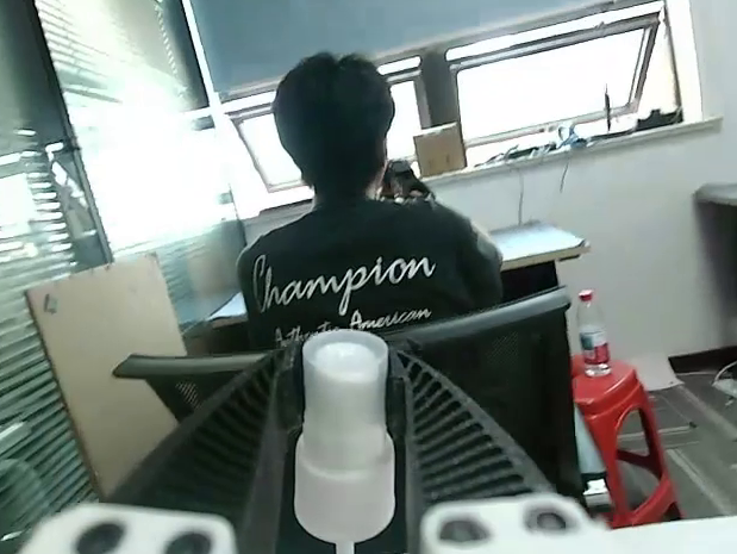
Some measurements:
- Work out how far pixel (x=617, y=342) is from the camera's viewpoint. Round it.
- 7 ft
- Work out how far pixel (x=700, y=275) is from the camera's viewpoint. Round it.
- 7 ft
- Work out how far pixel (x=692, y=369) is from the camera's viewpoint. Round it.
- 7 ft
- Work out how far pixel (x=102, y=31) is from the camera's viewpoint. Round it.
- 5 ft
- Work out how far pixel (x=581, y=42) is from the camera's viewpoint. Round it.
- 7 ft
- I want to know how far pixel (x=617, y=342) is from pixel (x=692, y=369). Round it.
- 1 ft
